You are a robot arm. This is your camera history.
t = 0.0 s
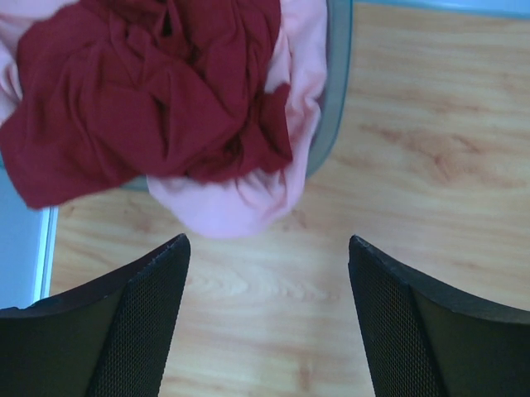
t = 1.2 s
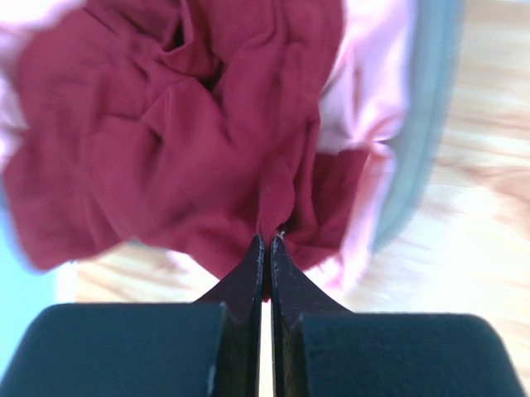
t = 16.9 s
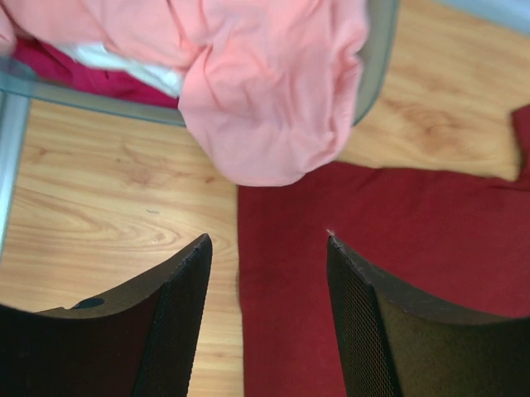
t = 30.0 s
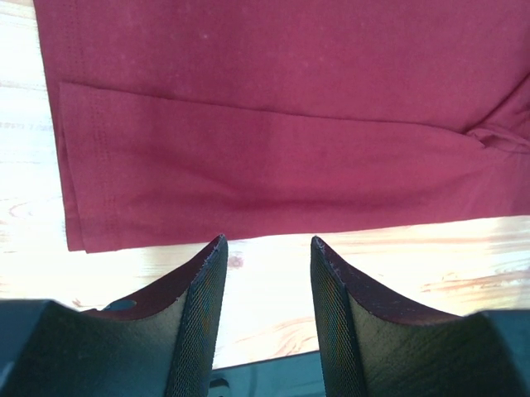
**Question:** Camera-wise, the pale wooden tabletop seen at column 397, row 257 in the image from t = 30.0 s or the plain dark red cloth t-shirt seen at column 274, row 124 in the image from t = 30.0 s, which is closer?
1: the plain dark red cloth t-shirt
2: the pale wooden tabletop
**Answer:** 1

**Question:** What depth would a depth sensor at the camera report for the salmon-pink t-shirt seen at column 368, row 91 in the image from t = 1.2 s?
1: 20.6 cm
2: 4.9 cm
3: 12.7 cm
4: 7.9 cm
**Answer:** 1

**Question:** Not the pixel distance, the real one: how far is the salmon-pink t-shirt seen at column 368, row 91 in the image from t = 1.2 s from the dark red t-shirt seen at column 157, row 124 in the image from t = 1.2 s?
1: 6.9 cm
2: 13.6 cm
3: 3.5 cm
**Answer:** 2

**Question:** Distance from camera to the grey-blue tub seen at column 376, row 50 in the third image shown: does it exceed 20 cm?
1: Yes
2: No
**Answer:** 1

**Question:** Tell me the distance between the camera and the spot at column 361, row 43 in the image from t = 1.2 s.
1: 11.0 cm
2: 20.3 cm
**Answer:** 2

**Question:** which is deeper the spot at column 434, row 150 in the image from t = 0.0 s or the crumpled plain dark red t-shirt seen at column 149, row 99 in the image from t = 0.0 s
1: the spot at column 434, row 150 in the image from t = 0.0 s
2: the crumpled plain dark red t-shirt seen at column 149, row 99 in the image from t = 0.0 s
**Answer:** 1

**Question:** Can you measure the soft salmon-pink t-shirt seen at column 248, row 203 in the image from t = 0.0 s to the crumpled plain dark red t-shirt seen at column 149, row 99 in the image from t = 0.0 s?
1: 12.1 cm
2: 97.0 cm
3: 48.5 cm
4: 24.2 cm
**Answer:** 1

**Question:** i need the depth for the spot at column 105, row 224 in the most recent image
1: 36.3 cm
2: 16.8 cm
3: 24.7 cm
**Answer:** 3

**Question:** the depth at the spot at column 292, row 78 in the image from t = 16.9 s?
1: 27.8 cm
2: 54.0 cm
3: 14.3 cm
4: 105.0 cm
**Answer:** 1

